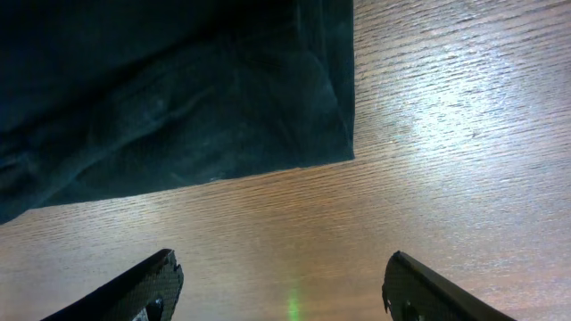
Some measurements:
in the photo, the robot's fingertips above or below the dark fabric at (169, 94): below
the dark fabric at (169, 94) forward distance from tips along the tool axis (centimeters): 3.9
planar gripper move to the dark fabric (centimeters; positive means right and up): (-4.3, 4.8)
